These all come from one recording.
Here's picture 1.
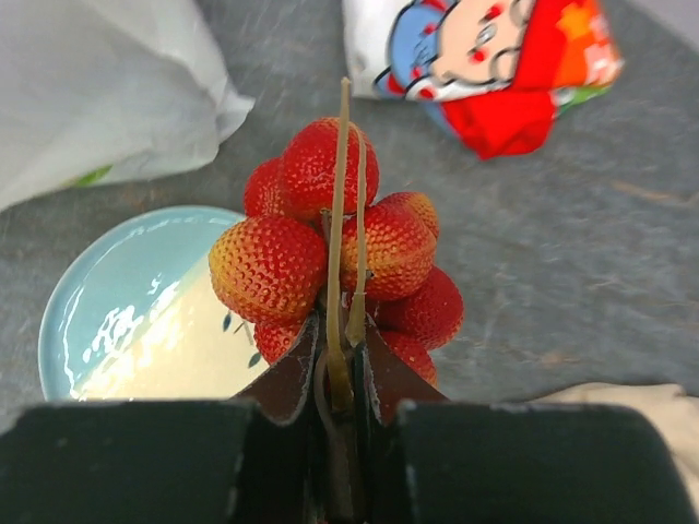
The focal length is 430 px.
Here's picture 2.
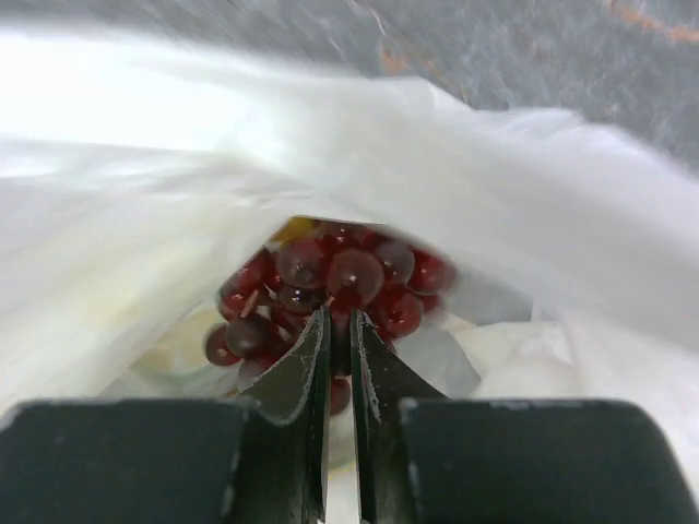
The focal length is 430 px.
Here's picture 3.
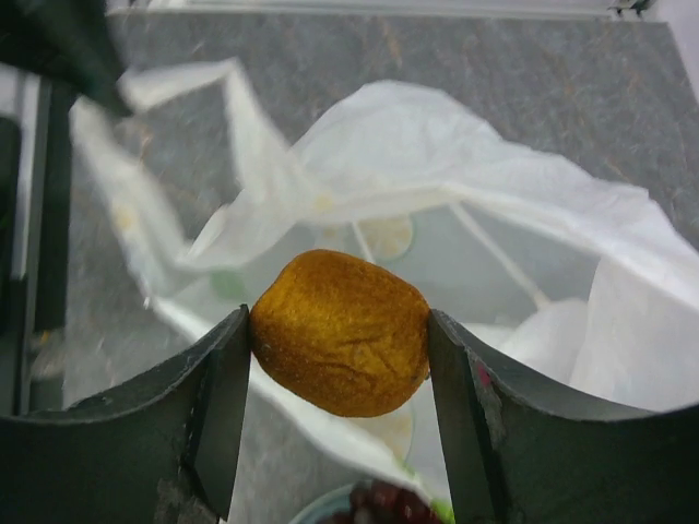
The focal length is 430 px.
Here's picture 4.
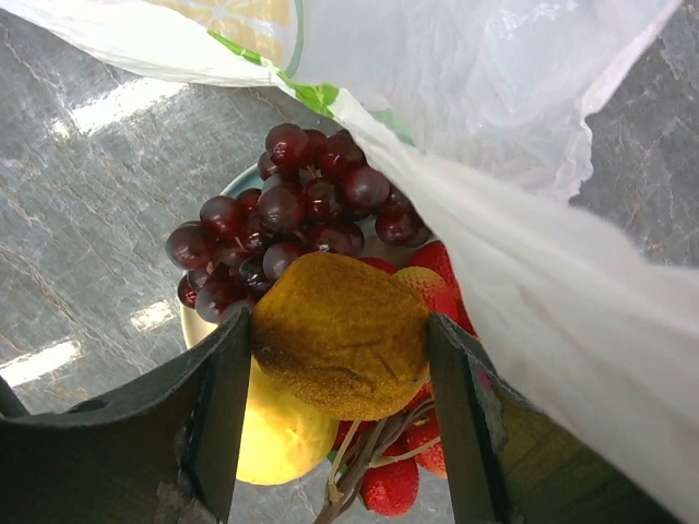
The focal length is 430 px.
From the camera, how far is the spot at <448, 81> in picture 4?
Roughly 221 mm.
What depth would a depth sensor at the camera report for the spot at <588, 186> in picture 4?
Looks like 259 mm.
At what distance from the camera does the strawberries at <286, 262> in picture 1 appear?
Somewhere near 131 mm.
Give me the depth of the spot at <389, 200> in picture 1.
The depth is 160 mm.
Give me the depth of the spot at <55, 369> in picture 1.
Roughly 299 mm from the viewpoint.
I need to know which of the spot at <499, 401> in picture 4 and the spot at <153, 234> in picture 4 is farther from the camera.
The farther one is the spot at <153, 234> in picture 4.
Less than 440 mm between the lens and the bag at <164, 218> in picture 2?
yes
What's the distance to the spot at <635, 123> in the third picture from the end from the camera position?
Its depth is about 277 mm.
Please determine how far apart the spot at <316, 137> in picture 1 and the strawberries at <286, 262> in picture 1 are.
My estimate is 49 mm.
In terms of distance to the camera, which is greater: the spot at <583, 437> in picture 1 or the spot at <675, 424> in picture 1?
The more distant is the spot at <675, 424> in picture 1.
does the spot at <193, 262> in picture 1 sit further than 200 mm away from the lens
yes
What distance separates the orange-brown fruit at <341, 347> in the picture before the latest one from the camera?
Somewhere near 135 mm.
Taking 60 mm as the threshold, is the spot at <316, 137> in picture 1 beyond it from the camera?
yes
